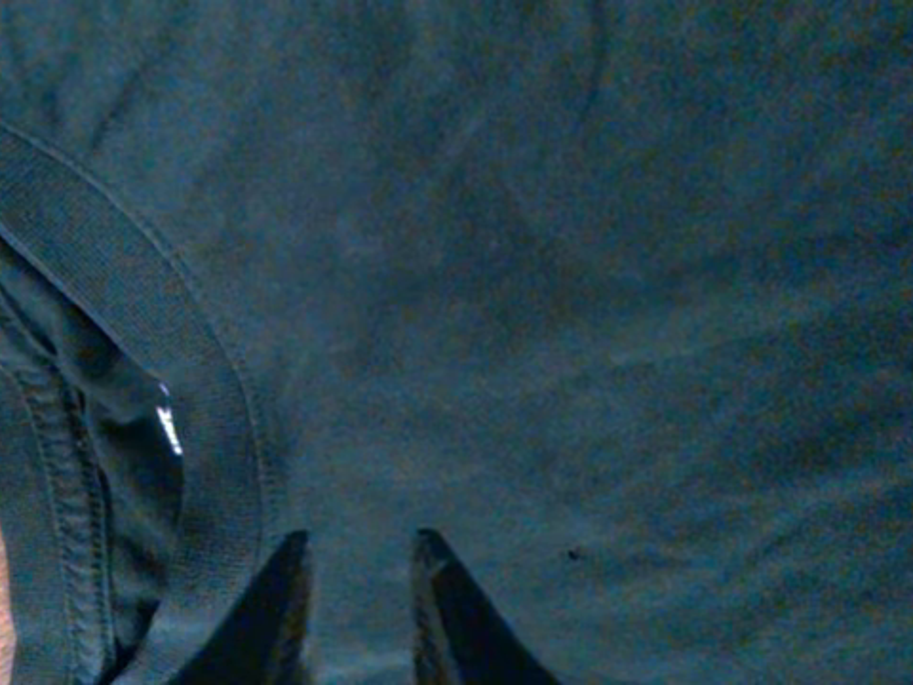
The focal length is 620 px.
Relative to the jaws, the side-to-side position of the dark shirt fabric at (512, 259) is 3 cm right.
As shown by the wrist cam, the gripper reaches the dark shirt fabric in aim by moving up.
